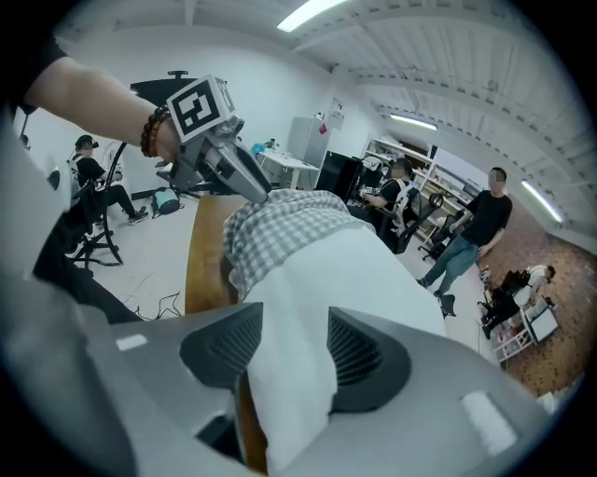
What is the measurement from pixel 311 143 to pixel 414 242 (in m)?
2.72

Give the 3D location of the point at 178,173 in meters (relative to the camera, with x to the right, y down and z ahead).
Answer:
(-0.176, -0.086, 0.161)

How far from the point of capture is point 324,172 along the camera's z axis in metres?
1.84

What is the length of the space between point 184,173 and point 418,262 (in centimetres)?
281.5

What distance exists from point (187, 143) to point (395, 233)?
1.65 metres

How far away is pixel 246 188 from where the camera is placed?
178 mm

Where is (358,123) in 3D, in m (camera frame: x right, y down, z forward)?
(1.265, -2.355, 2.492)

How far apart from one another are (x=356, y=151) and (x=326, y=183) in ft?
6.29

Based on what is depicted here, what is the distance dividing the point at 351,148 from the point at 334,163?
1656mm

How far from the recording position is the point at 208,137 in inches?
5.59

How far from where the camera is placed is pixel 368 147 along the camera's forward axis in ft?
9.94

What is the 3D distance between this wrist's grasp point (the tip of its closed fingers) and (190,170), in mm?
208

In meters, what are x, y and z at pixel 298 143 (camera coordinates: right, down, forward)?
(-0.014, -1.408, 2.046)

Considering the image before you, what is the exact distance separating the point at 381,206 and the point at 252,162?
1.38 meters

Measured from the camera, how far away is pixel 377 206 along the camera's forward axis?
129.9 centimetres

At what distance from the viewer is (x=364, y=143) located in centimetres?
291.6

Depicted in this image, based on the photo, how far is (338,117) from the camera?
7.309 feet

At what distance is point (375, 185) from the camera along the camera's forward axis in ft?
7.04

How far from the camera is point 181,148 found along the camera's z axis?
0.14 m

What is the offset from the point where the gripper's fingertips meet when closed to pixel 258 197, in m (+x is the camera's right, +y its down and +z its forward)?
(-0.049, -0.100, 0.080)
